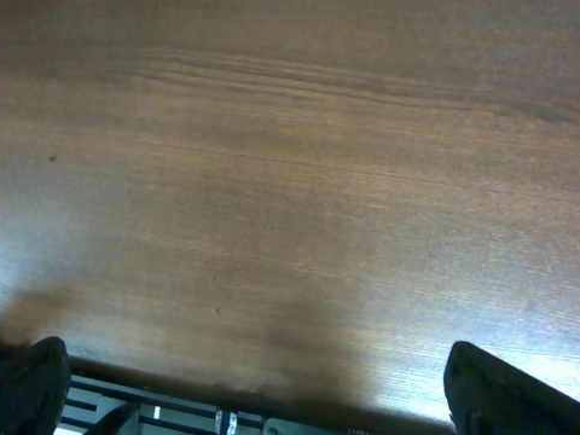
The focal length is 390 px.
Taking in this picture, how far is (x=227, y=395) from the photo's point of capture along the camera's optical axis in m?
0.404

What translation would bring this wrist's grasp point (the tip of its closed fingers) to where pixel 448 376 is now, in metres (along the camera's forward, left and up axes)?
(0.004, -0.047, -0.004)

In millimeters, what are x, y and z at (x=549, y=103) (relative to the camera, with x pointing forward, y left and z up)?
(393, -246, 109)

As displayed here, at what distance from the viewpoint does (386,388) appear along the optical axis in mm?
393

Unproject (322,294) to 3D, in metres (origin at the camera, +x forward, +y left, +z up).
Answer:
(0.400, -0.031, -0.077)

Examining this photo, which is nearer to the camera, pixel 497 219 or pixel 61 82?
pixel 497 219

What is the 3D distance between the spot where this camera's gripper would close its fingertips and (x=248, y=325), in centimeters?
32.1

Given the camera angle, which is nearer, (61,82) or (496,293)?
(496,293)

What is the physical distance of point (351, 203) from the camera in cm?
40.2

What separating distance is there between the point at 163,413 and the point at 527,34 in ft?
1.713

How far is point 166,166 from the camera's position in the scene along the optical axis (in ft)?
1.367

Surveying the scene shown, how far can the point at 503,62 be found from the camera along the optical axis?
0.398 meters

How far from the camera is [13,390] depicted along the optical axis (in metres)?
0.070

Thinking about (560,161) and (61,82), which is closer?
(560,161)

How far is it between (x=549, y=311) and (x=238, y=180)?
323 mm

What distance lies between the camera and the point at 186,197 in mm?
414

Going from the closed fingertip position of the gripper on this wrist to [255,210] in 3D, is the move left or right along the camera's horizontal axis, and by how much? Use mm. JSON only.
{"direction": "left", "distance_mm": 28}

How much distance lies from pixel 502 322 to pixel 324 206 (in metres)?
0.200

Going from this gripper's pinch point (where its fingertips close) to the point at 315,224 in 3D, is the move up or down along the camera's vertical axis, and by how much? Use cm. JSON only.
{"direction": "up", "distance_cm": 2.8}

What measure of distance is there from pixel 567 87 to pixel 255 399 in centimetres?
43.1

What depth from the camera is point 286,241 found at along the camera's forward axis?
405 mm

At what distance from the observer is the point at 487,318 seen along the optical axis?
38.9 centimetres

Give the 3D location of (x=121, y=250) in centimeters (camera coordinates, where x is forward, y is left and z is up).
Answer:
(41.7, 18.5, -3.7)

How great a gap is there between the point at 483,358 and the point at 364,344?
32.7 cm

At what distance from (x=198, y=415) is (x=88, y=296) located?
0.175m
